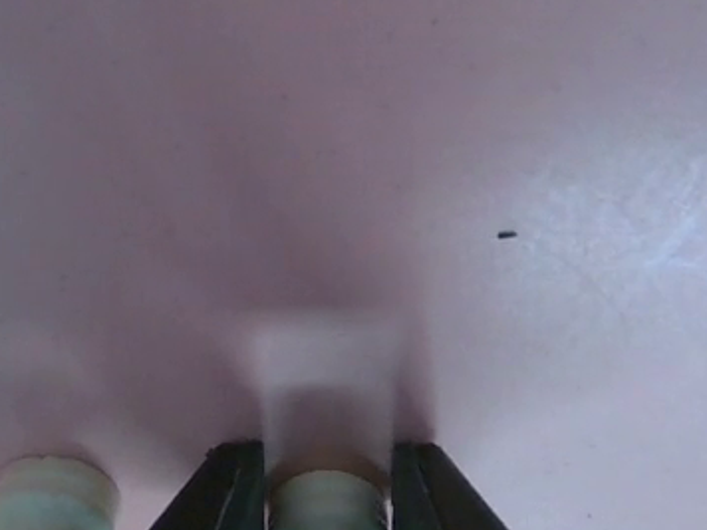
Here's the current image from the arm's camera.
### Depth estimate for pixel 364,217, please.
7.7 centimetres

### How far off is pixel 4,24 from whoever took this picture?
6.4 centimetres

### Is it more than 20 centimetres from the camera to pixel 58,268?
nope

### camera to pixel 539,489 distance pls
10.1 centimetres

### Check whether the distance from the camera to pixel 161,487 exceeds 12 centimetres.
nope

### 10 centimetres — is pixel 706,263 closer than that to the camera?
yep

